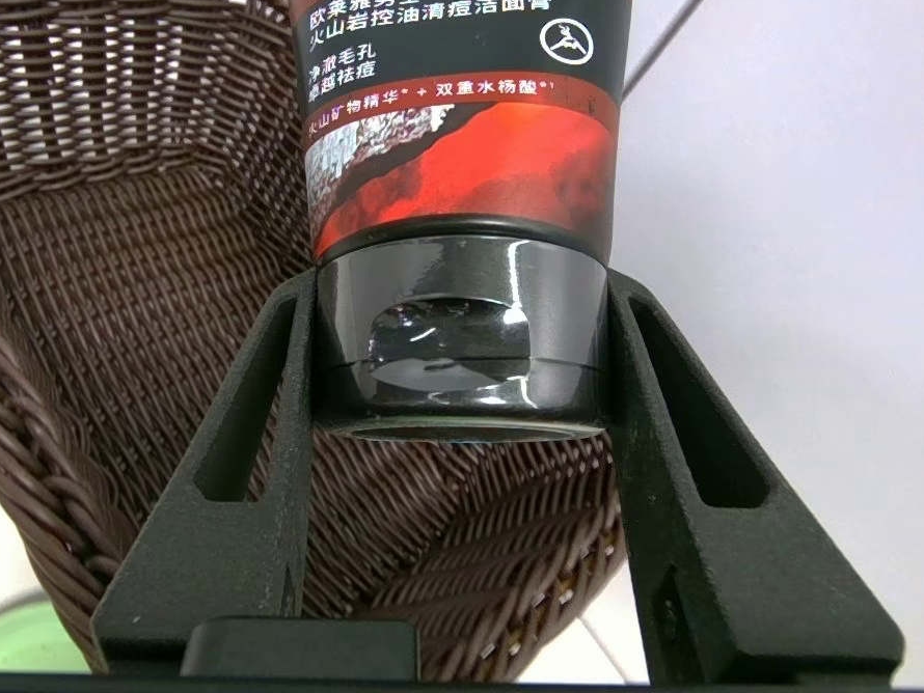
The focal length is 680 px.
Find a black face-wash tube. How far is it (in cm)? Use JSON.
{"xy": [460, 40], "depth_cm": 9.1}
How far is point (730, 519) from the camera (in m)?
0.070
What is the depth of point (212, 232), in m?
0.335
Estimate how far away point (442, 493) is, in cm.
29.9
